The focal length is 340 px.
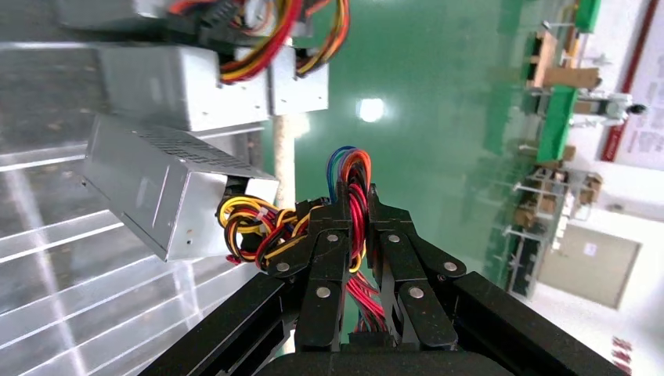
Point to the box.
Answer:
[164,189]

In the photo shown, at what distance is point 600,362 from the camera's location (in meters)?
0.07
